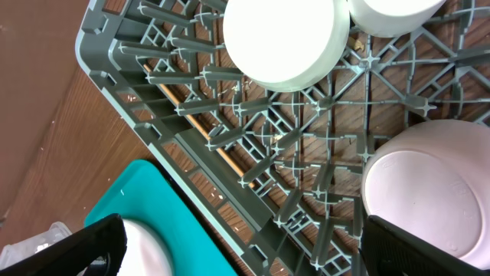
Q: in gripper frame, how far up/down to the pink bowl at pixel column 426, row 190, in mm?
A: down 37 mm
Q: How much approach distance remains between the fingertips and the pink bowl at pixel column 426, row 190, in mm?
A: about 75 mm
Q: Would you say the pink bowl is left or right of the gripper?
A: right
